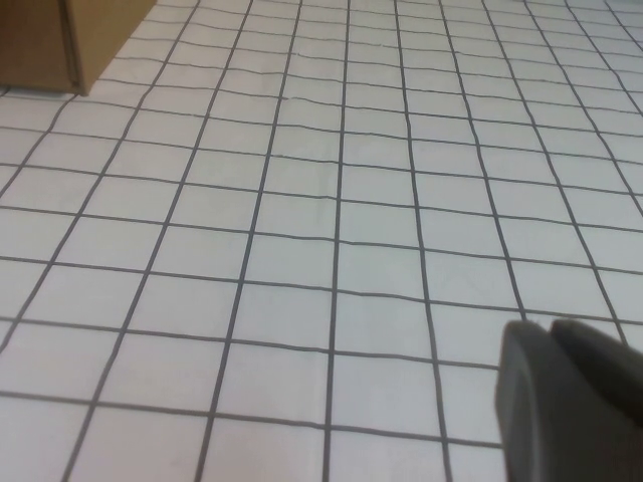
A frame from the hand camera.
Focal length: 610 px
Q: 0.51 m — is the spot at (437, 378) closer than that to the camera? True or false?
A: true
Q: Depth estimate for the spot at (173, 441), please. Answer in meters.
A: Maybe 0.239 m.
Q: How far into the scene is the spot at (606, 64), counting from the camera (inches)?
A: It's about 21.3 in away.
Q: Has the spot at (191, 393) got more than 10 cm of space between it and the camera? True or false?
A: true
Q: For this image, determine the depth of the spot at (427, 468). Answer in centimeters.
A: Roughly 23.8 cm.
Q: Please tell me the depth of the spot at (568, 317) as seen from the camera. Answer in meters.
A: Approximately 0.305 m.
